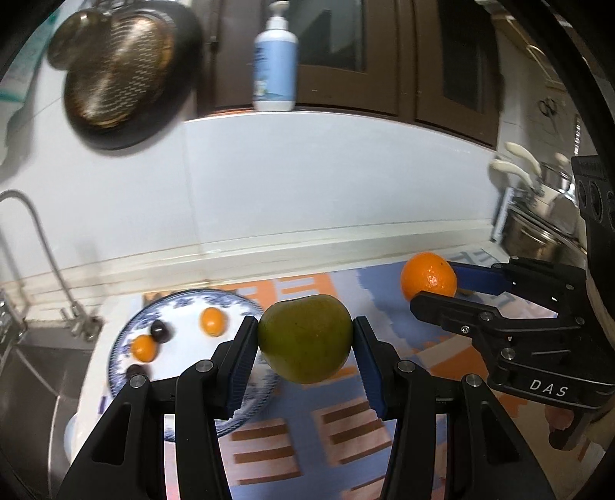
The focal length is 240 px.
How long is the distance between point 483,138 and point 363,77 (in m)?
0.39

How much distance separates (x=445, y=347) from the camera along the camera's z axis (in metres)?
0.25

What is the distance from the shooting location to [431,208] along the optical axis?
1.385 feet

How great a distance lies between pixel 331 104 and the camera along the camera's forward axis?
0.33 meters

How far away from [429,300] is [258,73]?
0.33 meters

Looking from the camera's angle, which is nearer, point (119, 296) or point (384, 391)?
point (384, 391)

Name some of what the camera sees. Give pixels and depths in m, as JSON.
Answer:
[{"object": "blue-and-white plate", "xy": [127, 337], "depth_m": 0.230}, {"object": "patterned mat", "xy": [345, 435], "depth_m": 0.169}, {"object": "green fruit", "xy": [305, 337], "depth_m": 0.102}]

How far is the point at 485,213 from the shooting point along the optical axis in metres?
0.48

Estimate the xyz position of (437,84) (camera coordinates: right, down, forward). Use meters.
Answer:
(0.282, -0.376, 0.337)

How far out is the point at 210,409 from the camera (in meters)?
0.06

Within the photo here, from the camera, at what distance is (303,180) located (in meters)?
0.33

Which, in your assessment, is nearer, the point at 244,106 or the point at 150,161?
the point at 150,161

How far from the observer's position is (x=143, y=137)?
220 millimetres

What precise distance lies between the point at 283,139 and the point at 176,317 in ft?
0.92

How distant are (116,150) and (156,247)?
0.542 feet

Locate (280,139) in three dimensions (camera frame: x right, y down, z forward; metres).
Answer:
(-0.033, -0.165, 0.288)

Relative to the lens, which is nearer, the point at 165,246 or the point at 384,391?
the point at 384,391

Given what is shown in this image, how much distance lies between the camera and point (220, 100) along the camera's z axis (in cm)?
28.7
